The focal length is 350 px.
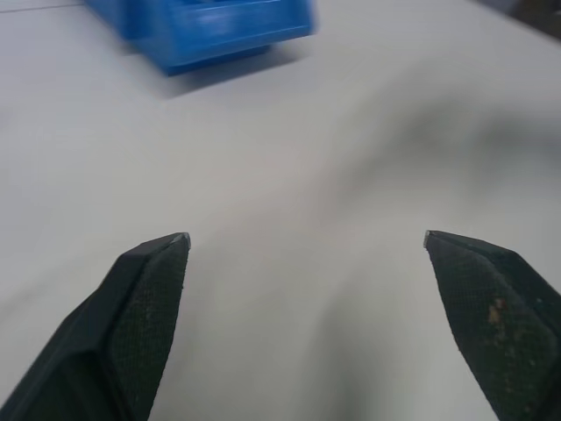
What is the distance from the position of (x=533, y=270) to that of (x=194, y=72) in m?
0.203

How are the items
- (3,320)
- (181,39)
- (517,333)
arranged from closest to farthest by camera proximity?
(517,333), (3,320), (181,39)

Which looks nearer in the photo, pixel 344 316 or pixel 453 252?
pixel 453 252

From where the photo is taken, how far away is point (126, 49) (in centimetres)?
20.9

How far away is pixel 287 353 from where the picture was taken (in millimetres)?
122

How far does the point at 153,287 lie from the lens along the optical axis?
0.074 m

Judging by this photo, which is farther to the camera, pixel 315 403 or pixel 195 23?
pixel 195 23

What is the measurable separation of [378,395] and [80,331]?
0.103 m

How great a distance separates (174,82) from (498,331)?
0.198m

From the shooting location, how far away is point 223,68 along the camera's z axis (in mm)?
223

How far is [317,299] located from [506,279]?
8.0 centimetres

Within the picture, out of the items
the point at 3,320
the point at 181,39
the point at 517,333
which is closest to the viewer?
the point at 517,333

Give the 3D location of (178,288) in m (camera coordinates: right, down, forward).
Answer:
(-0.027, 0.020, 0.091)

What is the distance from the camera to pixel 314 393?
0.117 metres

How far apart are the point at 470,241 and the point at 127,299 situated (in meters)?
0.079

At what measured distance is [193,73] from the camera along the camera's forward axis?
212mm

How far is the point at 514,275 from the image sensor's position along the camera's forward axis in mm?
69

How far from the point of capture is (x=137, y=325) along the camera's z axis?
0.218 ft

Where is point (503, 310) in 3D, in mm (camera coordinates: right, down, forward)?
(43, 19, 66)

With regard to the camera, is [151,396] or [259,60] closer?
[151,396]

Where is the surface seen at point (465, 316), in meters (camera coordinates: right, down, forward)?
(0.043, 0.024, 0.080)

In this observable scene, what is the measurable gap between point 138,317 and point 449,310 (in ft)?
0.245

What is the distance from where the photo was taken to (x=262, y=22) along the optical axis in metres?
0.204
